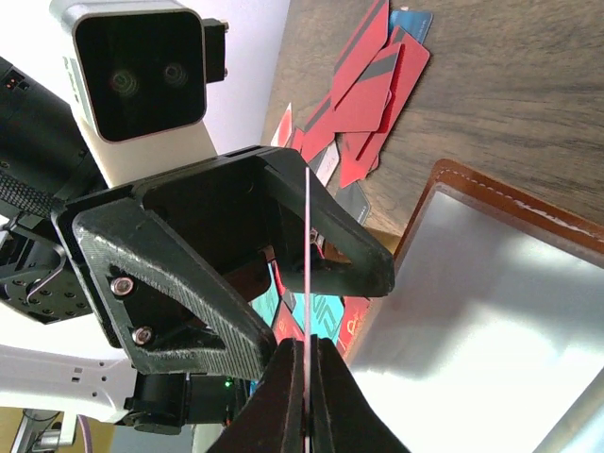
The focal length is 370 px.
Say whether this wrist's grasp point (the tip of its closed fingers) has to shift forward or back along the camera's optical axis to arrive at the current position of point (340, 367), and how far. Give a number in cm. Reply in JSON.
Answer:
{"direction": "back", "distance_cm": 2.1}

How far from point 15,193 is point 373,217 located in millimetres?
200

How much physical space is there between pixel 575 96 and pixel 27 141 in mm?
227

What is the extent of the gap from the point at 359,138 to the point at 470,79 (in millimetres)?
100

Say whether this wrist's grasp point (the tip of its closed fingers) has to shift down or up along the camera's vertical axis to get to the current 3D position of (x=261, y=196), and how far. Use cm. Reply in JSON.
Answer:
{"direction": "up", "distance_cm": 4.8}

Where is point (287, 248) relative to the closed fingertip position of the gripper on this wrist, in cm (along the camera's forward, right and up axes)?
(6.9, -0.7, 2.5)

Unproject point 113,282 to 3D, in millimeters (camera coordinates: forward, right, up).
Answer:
(126, -64, -19)

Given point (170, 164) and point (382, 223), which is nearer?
point (170, 164)

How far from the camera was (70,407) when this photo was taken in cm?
41.7

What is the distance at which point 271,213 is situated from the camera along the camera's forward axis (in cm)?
16.4

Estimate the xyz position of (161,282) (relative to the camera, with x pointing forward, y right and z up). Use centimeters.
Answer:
(10.7, -4.0, -1.6)

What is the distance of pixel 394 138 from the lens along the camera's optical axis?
21.8cm

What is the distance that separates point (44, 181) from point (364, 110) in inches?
7.66

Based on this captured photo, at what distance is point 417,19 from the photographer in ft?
0.690

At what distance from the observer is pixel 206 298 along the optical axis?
0.325ft

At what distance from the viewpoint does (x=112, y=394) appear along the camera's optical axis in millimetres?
430

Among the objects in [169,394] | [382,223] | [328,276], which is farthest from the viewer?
[169,394]

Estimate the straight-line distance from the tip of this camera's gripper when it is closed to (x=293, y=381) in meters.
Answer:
0.025

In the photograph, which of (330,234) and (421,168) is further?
(421,168)

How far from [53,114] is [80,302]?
0.127m

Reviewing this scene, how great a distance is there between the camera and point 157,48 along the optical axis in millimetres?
126

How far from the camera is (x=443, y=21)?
0.619 ft

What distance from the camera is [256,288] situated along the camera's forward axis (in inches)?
7.09

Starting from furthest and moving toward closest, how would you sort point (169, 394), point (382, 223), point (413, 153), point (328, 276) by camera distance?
point (169, 394), point (382, 223), point (413, 153), point (328, 276)

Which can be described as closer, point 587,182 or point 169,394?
point 587,182

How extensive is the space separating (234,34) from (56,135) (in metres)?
0.519

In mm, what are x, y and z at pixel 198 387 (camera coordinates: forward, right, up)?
(489, -136, -215)
